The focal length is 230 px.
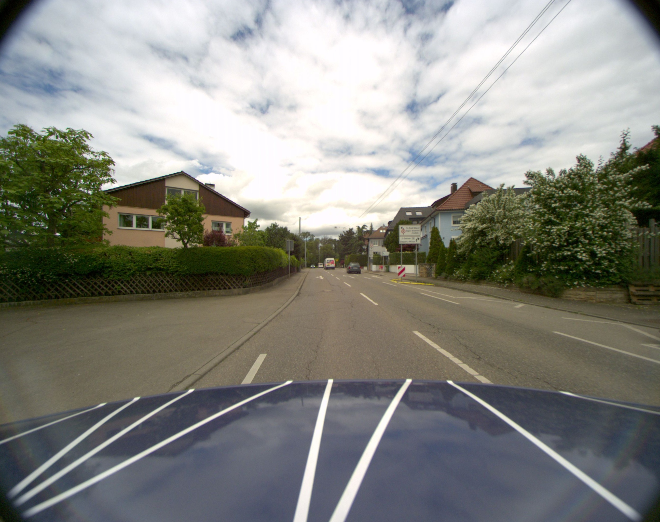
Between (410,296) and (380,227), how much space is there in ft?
180

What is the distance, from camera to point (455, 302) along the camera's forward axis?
31.0 ft

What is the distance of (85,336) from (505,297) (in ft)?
48.2

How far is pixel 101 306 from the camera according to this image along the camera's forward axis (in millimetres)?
9110

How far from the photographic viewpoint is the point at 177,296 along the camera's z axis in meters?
9.87

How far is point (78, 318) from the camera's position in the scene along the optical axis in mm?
7355

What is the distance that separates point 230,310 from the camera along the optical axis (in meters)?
8.18

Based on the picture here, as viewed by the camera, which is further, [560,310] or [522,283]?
[522,283]

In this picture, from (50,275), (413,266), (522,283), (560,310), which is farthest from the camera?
(413,266)

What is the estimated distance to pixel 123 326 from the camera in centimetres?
673

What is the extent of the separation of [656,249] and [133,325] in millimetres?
17941

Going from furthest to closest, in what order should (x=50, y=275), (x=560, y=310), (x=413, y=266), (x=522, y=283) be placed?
(x=413, y=266)
(x=522, y=283)
(x=50, y=275)
(x=560, y=310)

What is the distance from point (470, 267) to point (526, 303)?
570cm

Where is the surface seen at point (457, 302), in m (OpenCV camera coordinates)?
(5.14, 1.56, 9.43)

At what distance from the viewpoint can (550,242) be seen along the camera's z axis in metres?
8.76

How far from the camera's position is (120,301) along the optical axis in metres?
9.31

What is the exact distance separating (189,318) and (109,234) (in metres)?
11.9

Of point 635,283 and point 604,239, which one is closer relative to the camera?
point 604,239

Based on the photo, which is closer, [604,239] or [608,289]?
[604,239]

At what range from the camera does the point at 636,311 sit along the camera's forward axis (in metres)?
7.29

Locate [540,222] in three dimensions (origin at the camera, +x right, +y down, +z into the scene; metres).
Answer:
(8.21, -1.62, 9.11)

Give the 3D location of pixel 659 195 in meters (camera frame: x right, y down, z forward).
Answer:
(12.88, -2.67, 9.09)

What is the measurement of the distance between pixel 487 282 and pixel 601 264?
5.09 metres
